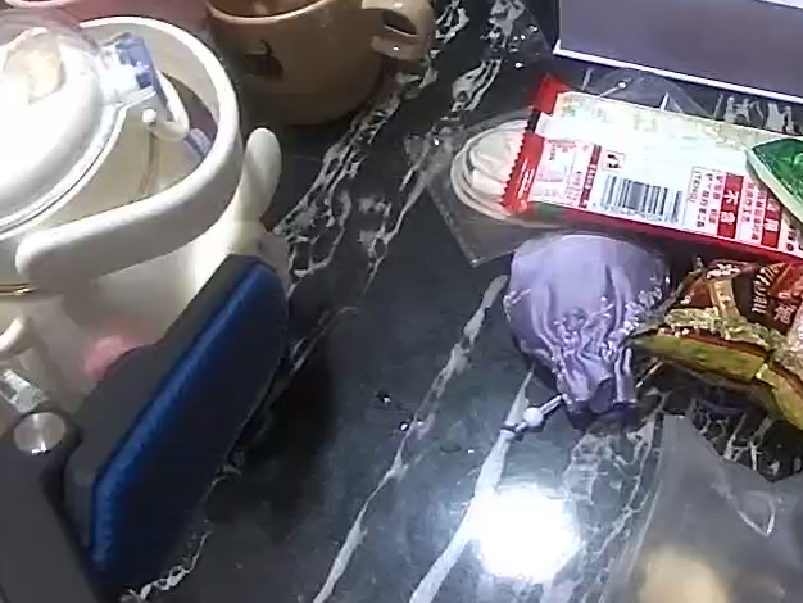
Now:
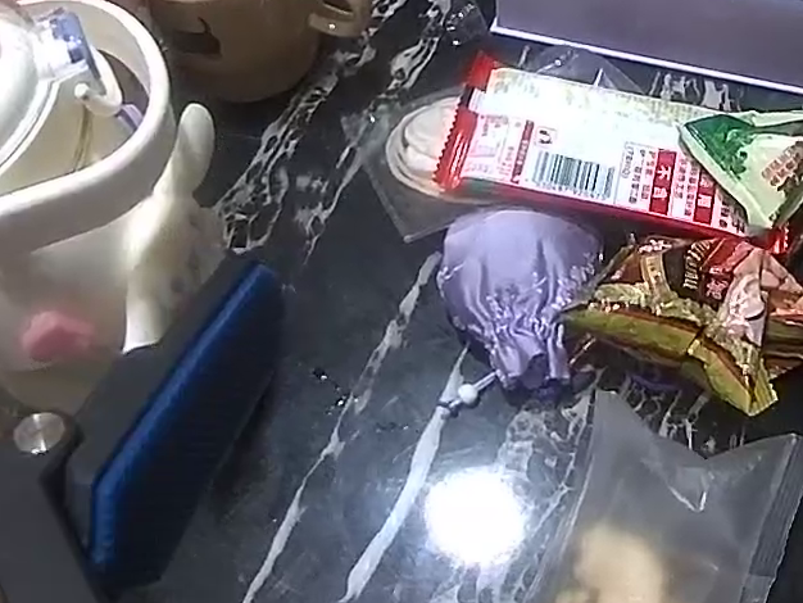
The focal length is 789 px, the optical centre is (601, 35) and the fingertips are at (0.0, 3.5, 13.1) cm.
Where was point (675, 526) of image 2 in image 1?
[741, 549]
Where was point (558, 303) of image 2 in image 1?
[626, 328]
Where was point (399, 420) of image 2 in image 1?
[463, 443]
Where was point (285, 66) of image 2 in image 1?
[347, 88]
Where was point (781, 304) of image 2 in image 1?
out of view
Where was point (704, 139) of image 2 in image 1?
[772, 162]
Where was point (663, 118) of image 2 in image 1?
[730, 142]
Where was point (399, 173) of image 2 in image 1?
[465, 197]
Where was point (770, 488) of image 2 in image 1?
out of view
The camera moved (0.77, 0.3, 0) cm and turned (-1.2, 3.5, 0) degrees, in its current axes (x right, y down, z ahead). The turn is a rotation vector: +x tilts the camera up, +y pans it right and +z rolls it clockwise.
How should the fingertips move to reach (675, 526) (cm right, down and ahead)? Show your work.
In image 1: (741, 549)
Lens distortion: too large to triangulate
Depth by eye ≈ 21.6 cm
Right of the camera ≈ 2.4 cm
Down from the camera ≈ 15.7 cm
Offset = (right, down, depth) − fingertips = (2.4, 15.7, 21.6) − (0.0, 3.5, 13.1) = (2.4, 12.2, 8.5) cm
Between the fingers? no
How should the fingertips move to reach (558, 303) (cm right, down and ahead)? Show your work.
In image 1: (626, 328)
Lens distortion: too large to triangulate
Depth by eye ≈ 26.4 cm
Right of the camera ≈ -1.5 cm
Down from the camera ≈ 9.4 cm
Offset = (right, down, depth) − fingertips = (-1.5, 9.4, 26.4) − (0.0, 3.5, 13.1) = (-1.5, 5.9, 13.3) cm
Between the fingers? no
